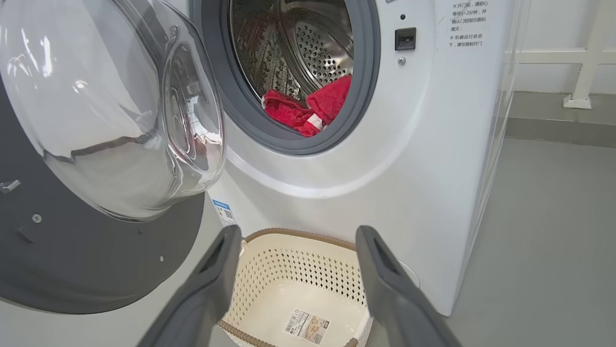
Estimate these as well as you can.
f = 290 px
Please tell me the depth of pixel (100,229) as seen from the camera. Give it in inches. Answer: 10.7 inches
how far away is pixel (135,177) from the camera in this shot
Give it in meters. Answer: 0.287 meters
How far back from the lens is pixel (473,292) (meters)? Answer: 0.552 meters
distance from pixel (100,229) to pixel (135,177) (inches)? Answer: 2.4 inches
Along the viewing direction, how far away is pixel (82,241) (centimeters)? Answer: 25.1 centimeters
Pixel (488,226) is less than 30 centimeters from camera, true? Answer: No
